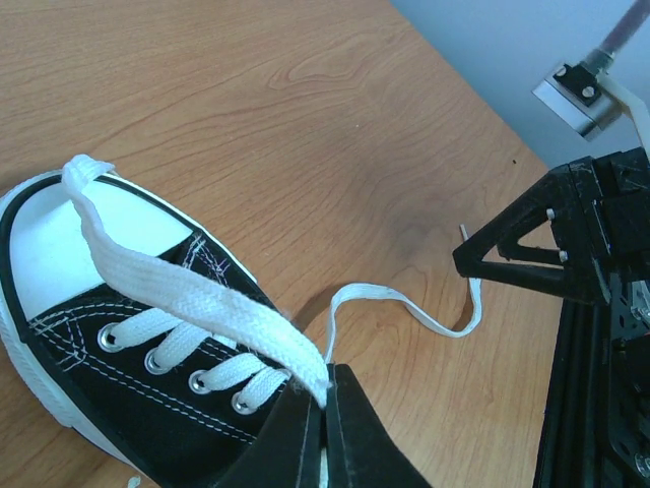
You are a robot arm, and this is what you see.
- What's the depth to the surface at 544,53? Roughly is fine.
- Approximately 0.53 meters.
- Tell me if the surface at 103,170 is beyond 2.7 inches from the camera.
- Yes.
